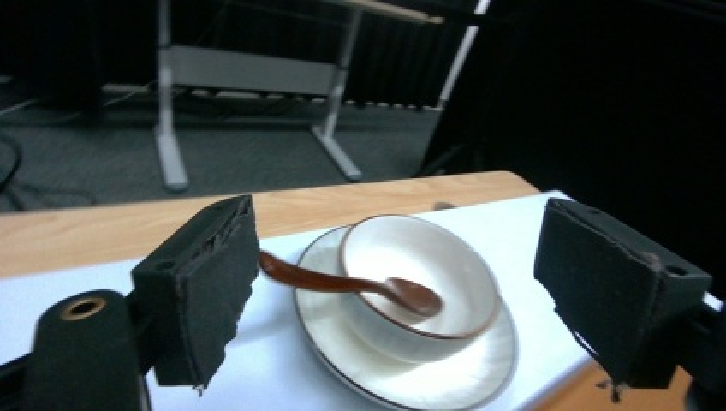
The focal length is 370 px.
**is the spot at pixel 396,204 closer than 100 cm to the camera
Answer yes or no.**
yes

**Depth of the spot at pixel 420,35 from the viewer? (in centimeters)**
232 cm

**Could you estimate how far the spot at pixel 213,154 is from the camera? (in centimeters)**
158 cm

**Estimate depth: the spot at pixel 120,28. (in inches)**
61 in

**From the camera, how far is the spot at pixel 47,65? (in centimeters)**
138 cm

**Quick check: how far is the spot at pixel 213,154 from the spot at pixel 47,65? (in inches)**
26 in

